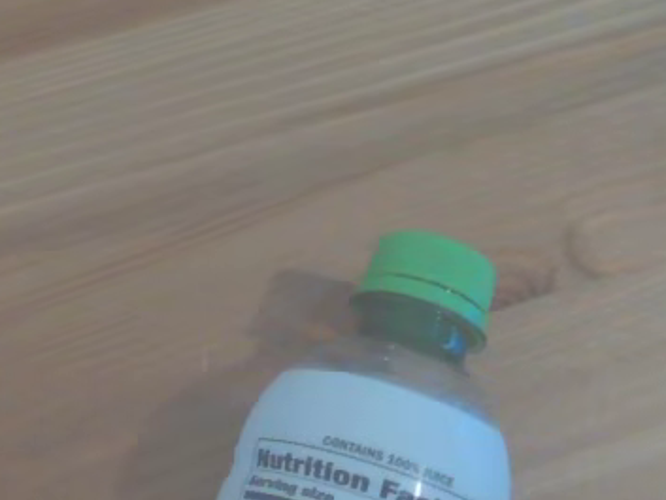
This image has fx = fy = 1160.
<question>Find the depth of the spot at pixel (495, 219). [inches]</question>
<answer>12.1 in</answer>
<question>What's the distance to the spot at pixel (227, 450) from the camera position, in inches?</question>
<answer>11.2 in</answer>
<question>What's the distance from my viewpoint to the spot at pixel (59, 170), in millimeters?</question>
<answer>298 mm</answer>
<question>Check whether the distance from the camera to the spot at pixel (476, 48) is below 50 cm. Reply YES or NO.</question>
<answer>YES</answer>
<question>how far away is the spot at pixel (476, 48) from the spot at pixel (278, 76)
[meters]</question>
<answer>0.055 m</answer>
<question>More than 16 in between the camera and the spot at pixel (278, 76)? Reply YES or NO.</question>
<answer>NO</answer>
